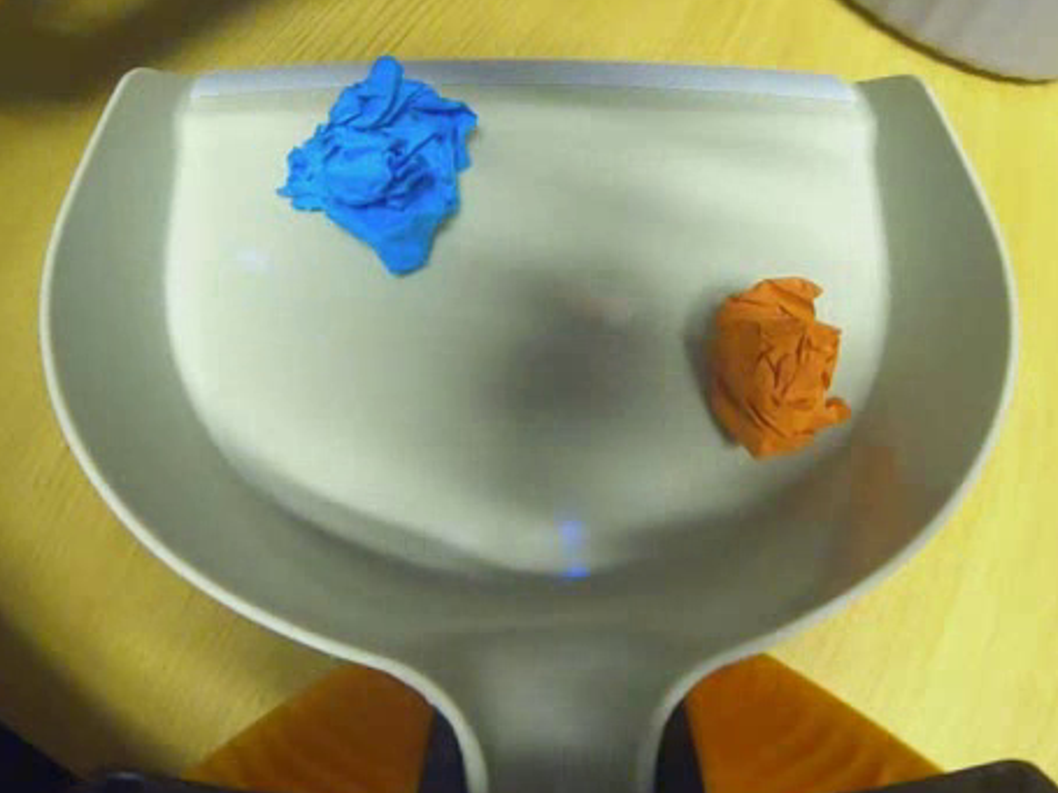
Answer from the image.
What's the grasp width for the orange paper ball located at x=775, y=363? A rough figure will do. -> To grasp the orange paper ball located at x=775, y=363, the gripper must open about 3 cm.
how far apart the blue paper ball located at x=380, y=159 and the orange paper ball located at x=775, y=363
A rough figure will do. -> The Euclidean distance from the blue paper ball located at x=380, y=159 to the orange paper ball located at x=775, y=363 measures 10 cm.
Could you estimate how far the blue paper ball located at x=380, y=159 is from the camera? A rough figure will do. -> Seen from the camera, the blue paper ball located at x=380, y=159 lies at a depth of 16 cm.
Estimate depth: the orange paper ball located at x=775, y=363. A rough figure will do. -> The orange paper ball located at x=775, y=363 appears at a camera distance of 15 cm.
